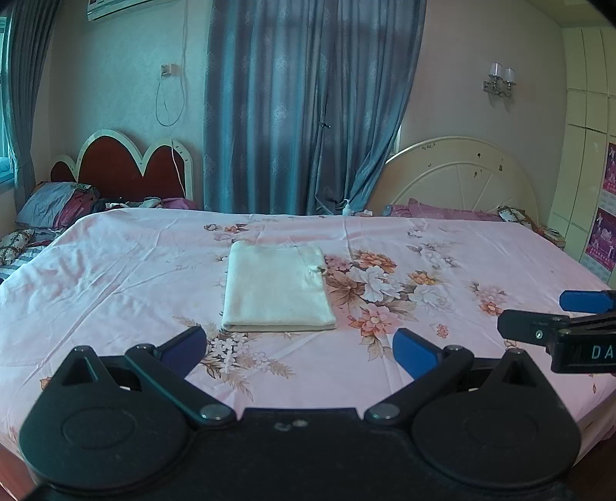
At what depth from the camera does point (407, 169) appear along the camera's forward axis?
1942 mm

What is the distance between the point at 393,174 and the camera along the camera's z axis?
1956 mm

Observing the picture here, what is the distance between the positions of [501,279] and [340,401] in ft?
1.94

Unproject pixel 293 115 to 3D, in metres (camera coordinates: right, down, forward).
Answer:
(-0.047, -0.965, 1.722)

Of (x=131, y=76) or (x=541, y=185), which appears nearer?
(x=131, y=76)

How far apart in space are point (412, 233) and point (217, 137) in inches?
58.57

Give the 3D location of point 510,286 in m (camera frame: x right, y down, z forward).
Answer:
(0.545, 0.065, 0.598)

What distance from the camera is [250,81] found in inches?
63.31

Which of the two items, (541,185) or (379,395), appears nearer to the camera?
(379,395)

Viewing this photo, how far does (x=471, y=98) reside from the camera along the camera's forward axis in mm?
1705

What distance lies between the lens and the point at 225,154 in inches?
71.46

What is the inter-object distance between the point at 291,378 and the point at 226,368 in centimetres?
9.2

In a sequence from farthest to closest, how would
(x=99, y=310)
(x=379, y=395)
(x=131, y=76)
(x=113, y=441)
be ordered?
1. (x=131, y=76)
2. (x=99, y=310)
3. (x=379, y=395)
4. (x=113, y=441)

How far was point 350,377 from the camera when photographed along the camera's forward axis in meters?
0.37

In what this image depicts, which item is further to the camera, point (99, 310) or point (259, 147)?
point (259, 147)

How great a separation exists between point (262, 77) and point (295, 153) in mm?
580

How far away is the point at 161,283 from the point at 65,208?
63.82 inches

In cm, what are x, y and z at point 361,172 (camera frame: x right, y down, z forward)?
(42.5, -62.0, 191.7)

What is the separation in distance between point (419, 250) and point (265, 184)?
1410mm

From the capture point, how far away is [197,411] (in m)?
0.06

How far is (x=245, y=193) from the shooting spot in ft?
6.40

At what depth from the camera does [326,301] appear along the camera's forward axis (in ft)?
1.66

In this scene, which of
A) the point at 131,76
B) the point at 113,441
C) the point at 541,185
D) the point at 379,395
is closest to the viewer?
the point at 113,441
